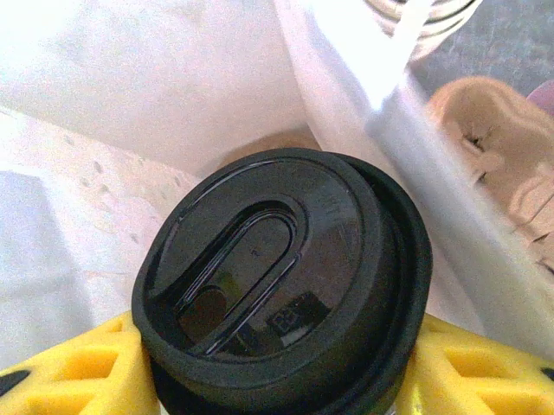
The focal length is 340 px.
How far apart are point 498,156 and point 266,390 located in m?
0.284

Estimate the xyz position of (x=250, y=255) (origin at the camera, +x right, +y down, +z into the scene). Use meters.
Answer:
(-0.008, 0.013, 0.090)

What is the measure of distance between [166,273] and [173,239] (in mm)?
11

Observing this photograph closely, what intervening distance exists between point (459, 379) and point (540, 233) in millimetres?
231

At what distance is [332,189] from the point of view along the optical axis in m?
0.087

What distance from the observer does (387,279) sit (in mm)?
74

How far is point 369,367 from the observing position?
2.83 inches

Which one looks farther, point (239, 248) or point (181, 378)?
point (239, 248)

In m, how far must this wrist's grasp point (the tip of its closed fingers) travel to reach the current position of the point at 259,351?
0.023

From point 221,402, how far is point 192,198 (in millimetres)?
59

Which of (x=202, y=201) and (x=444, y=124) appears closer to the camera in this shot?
(x=202, y=201)

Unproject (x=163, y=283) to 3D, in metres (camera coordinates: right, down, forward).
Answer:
(-0.032, 0.021, 0.091)

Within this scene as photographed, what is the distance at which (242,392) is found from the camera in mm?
64

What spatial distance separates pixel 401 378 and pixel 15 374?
76 millimetres

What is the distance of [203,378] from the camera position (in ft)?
0.219

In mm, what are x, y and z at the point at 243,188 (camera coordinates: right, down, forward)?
(-11, -5, 101)

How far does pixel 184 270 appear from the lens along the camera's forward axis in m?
0.091

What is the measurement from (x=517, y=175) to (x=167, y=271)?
0.263 m

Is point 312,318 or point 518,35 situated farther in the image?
point 518,35

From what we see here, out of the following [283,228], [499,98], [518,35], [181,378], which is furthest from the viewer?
[518,35]

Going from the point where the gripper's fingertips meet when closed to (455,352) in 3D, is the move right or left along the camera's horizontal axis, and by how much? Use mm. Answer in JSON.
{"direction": "right", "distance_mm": 37}

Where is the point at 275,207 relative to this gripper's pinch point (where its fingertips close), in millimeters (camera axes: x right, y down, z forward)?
(-2, -34, 1)

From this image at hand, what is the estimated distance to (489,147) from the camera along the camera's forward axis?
0.893 ft

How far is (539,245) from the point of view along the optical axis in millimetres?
252

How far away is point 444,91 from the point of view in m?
0.244

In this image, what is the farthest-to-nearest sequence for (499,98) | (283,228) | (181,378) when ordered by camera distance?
1. (499,98)
2. (283,228)
3. (181,378)

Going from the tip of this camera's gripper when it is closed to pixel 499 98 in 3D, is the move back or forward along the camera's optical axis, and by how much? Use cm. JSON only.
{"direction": "forward", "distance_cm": 14.6}
